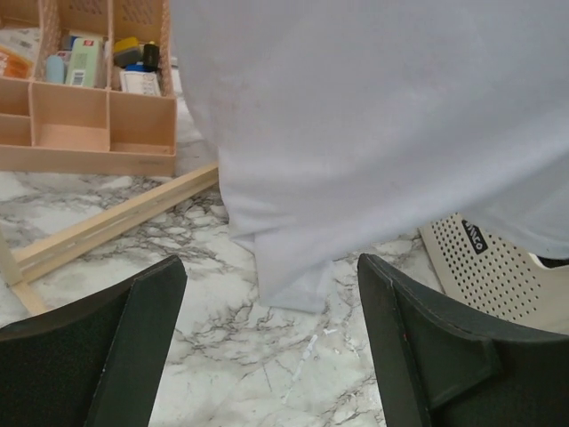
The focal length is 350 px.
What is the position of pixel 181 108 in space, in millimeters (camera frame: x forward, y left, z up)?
(600, 183, 190)

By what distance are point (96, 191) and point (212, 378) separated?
275 millimetres

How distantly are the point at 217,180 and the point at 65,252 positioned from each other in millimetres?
217

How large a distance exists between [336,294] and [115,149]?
14.66 inches

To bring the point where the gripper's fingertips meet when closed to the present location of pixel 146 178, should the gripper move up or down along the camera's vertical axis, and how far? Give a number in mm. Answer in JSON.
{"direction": "up", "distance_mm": 74}

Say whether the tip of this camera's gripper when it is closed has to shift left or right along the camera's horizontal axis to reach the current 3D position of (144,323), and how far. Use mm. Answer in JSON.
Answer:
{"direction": "left", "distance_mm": 37}

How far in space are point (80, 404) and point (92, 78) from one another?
497mm

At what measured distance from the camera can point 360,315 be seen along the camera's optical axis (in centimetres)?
47.0

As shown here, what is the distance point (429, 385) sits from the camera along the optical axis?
0.258 feet

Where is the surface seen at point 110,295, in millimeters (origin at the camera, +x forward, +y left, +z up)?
(96, 49, -21)

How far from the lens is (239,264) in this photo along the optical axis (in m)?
0.454

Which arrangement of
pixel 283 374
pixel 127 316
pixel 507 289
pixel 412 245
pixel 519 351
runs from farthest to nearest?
1. pixel 412 245
2. pixel 507 289
3. pixel 283 374
4. pixel 127 316
5. pixel 519 351

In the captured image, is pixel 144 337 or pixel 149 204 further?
pixel 149 204

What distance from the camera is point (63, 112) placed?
0.442m

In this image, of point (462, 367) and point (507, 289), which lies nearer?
point (462, 367)

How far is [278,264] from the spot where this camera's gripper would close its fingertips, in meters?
0.259

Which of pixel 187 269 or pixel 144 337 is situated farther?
pixel 187 269

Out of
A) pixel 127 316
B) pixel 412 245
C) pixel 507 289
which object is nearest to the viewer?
pixel 127 316

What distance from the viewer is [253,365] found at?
385 mm

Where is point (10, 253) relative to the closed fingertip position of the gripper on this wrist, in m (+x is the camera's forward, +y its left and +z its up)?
(0.150, 0.234, -0.013)

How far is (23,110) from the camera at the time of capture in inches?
16.48

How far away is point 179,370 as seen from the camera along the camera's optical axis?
356 millimetres

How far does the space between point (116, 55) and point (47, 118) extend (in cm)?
20.7

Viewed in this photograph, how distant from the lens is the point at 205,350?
377 millimetres

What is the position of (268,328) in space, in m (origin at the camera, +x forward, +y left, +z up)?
(0.415, 0.024, -0.131)

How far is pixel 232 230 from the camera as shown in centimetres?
47.2

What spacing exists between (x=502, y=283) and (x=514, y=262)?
0.032 metres
